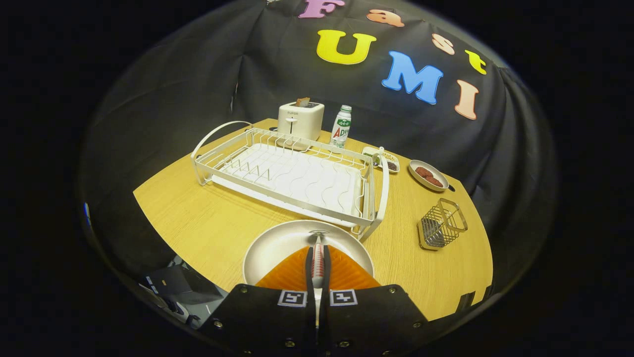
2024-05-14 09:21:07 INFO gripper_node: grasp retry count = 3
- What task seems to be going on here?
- The gripper seems to be handling a plate beside a dish rack, perhaps to put it in the rack.
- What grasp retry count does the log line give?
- 3 retries
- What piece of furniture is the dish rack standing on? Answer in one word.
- Table
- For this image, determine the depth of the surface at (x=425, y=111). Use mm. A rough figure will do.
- roughly 675 mm
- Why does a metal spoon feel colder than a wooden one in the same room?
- Metal conducts heat away from your hand faster than wood does.
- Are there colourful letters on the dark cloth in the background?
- Yes, there are.
